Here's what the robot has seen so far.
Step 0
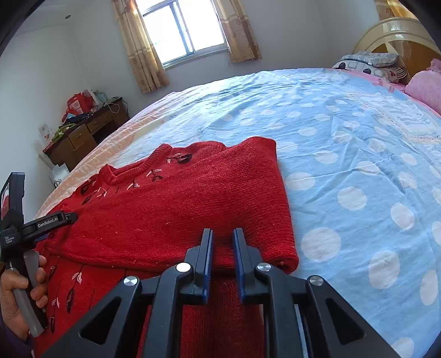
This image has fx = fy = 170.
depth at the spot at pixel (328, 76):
57.3 cm
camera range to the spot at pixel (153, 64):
159.1 cm
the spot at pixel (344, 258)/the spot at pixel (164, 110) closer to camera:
The spot at pixel (344, 258)
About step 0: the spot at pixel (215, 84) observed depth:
89.6 cm
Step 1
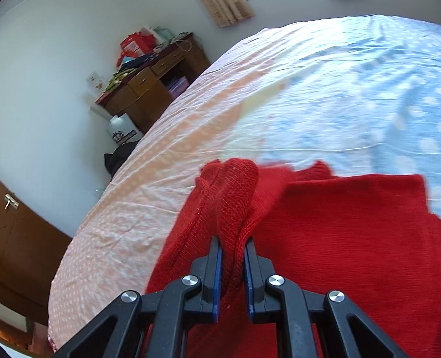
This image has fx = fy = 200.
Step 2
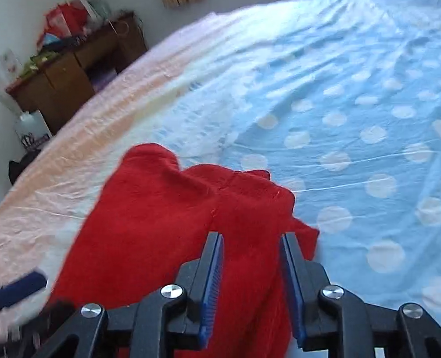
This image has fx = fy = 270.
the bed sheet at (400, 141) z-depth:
22.6 cm
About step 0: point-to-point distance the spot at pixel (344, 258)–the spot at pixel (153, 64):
223.4 cm
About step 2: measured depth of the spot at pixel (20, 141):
160.8 cm
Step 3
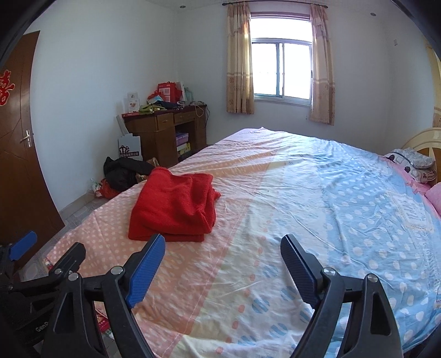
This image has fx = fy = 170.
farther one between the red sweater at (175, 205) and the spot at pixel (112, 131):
The spot at pixel (112, 131)
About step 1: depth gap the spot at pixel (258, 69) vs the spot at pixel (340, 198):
30.4 cm
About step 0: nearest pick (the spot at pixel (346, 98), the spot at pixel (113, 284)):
The spot at pixel (113, 284)
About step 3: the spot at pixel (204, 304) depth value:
23.1 cm
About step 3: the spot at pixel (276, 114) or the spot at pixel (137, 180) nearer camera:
The spot at pixel (137, 180)
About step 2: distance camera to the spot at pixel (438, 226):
15.4 cm
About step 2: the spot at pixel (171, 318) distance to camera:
7.2 cm
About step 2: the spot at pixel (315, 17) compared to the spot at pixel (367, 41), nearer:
The spot at pixel (367, 41)
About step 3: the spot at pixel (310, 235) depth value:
33.9 cm
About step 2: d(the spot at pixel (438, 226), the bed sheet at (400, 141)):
10.6 cm
